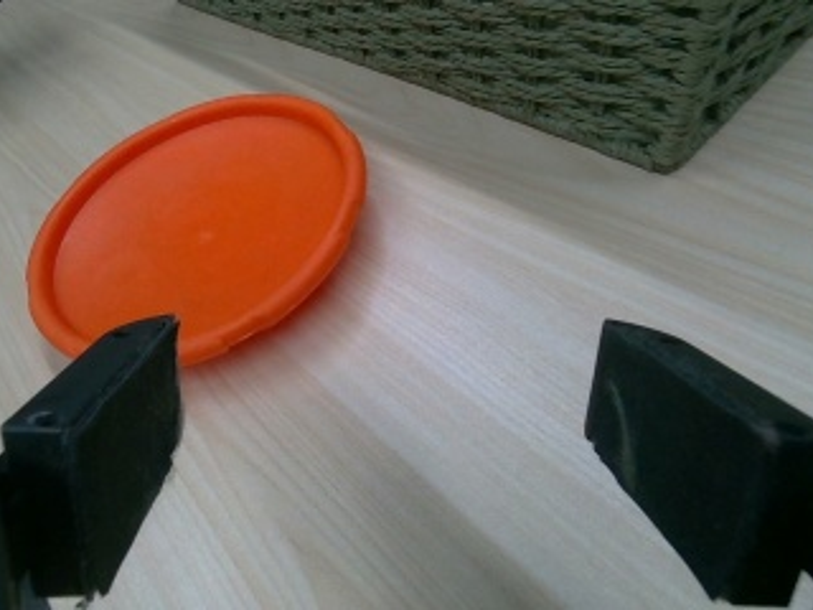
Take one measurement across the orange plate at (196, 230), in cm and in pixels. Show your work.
True size ≈ 14.5 cm
Opposite edges: (35, 322), (356, 145)
Size in pixels = √((356 − 35)² + (322 − 145)²) = 367 px
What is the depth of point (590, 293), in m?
0.18
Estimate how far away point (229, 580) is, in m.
0.16
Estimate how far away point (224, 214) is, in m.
0.24
